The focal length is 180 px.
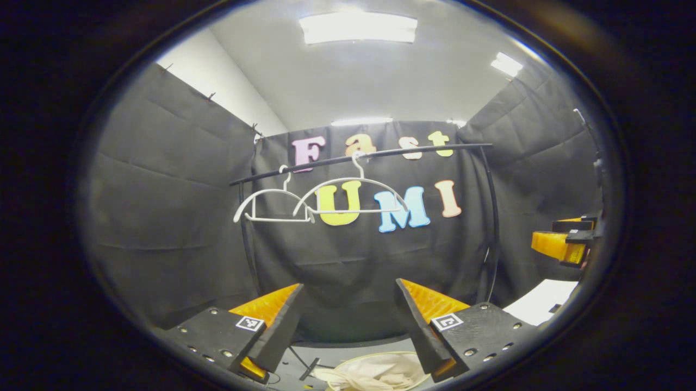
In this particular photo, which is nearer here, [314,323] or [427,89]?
[314,323]

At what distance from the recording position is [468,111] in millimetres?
2168

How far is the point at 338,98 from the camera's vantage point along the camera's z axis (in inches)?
89.98

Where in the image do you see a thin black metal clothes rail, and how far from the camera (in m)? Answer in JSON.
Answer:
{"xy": [380, 154], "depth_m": 0.527}

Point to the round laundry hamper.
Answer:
(348, 358)

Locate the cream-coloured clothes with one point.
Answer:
[375, 374]

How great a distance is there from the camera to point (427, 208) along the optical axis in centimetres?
102.0

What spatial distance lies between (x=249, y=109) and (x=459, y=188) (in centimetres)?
232.7

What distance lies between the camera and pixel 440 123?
1178mm

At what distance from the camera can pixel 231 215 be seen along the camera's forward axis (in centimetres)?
91.0

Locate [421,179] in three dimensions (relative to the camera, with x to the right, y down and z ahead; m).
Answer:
(0.495, -0.147, 1.073)

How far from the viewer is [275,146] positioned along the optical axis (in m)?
1.29

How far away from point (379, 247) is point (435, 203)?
479 mm

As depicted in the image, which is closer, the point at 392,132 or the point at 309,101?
the point at 392,132

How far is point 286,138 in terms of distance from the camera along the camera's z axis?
52.12 inches

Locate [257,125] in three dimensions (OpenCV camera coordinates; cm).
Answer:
(-86.8, -81.1, 139.4)

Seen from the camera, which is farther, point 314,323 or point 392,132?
point 392,132

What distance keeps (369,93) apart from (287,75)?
1.27m

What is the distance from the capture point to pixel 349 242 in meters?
1.04

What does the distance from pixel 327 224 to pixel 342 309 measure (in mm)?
666
